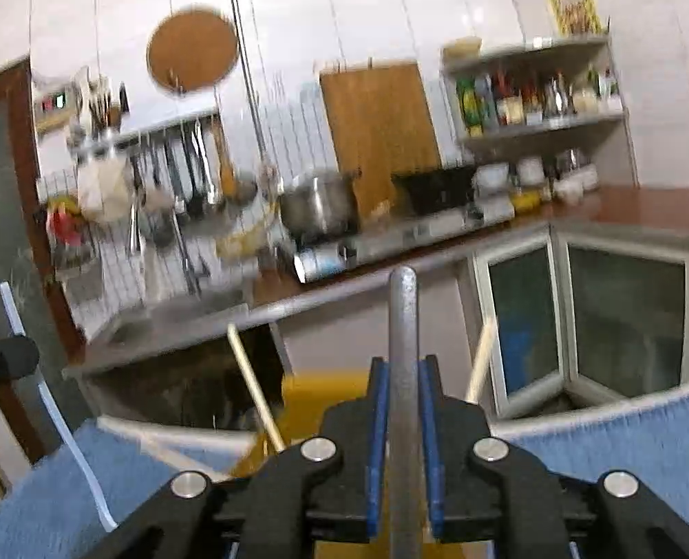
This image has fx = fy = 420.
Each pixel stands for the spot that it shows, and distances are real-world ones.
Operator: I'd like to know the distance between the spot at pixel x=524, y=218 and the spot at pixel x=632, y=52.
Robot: 83.8 centimeters
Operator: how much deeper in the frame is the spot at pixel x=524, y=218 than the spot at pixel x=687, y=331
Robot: 53.5 centimeters
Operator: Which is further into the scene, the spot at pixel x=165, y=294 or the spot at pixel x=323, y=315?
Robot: the spot at pixel x=165, y=294
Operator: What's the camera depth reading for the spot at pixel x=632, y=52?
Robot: 117.6 centimeters
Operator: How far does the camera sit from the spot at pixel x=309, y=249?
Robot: 117.4 centimeters
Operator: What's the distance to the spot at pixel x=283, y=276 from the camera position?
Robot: 137.5 centimeters
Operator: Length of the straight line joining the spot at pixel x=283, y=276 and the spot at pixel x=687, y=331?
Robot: 120.0 centimeters
